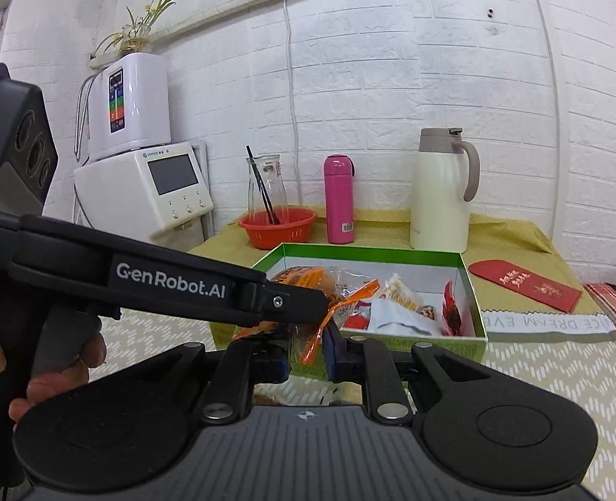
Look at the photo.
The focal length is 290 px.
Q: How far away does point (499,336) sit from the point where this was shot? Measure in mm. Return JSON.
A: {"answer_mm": 313}
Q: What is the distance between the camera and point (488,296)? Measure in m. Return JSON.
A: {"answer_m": 0.409}
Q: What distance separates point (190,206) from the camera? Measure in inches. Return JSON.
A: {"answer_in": 31.3}
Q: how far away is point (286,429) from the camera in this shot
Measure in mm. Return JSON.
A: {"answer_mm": 51}
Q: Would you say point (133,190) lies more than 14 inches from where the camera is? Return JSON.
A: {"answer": true}
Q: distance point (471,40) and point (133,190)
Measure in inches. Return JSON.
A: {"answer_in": 36.9}
